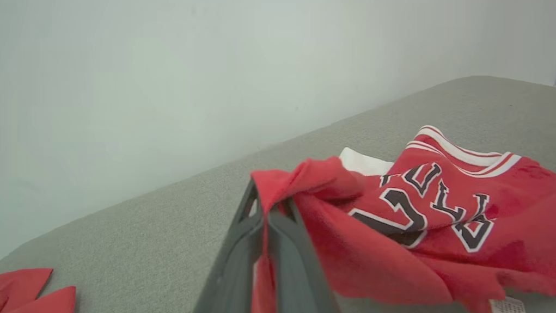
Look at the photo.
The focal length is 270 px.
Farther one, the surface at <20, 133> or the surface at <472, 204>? the surface at <20, 133>
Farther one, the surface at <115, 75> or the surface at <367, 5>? the surface at <367, 5>
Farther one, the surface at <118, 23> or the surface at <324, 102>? the surface at <324, 102>
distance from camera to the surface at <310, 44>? around 58.4 cm
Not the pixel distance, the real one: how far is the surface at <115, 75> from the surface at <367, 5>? around 55.3 cm
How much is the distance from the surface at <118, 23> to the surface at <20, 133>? around 25.0 cm
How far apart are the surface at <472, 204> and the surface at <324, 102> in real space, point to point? around 45.7 cm
